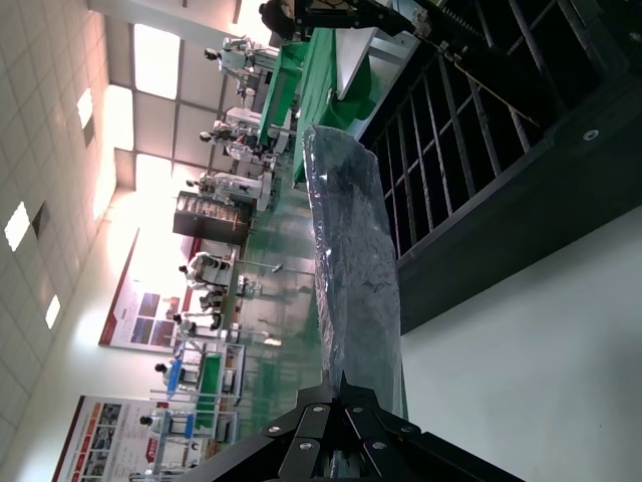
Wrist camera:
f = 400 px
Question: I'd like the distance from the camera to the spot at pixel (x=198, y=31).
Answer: Around 6.33 metres.

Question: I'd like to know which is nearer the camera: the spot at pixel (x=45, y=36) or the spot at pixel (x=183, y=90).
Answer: The spot at pixel (x=45, y=36).

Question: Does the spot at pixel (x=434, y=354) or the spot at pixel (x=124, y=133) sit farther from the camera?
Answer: The spot at pixel (x=124, y=133).

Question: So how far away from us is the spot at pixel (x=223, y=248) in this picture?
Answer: Around 9.50 metres.

